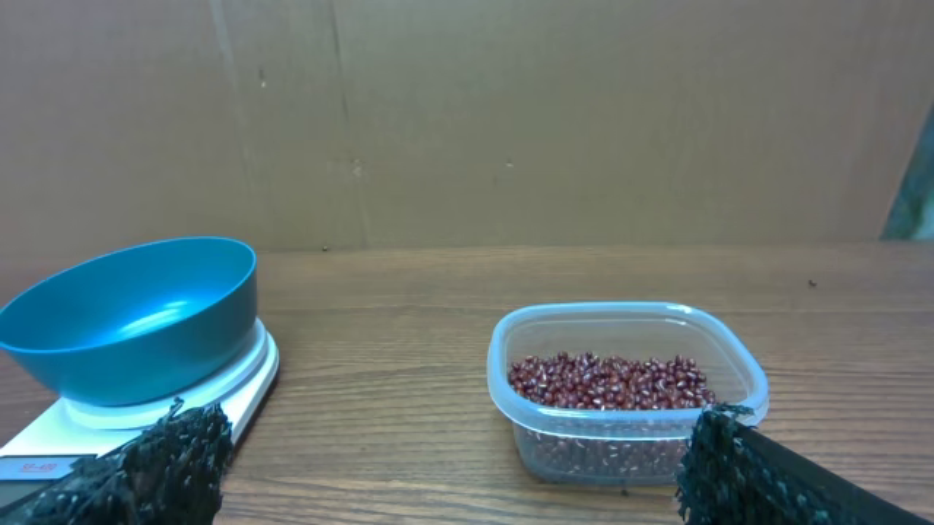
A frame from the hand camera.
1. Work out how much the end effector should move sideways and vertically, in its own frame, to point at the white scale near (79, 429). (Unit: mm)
It's 270 mm left and 174 mm down in the gripper's frame.
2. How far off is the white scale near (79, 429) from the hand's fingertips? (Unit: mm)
About 367 mm straight-line.
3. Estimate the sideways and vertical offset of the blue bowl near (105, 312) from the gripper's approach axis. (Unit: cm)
In the tool frame, pointing the fingers straight at the blue bowl near (105, 312) calls for a shift of 30.5 cm left and 13.5 cm down.
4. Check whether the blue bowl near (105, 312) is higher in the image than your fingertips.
Yes.
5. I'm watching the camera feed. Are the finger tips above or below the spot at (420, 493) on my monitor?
The finger tips appear above the spot at (420, 493) in the camera image.
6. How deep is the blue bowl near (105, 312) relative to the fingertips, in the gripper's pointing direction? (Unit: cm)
I'd say 26.9 cm.
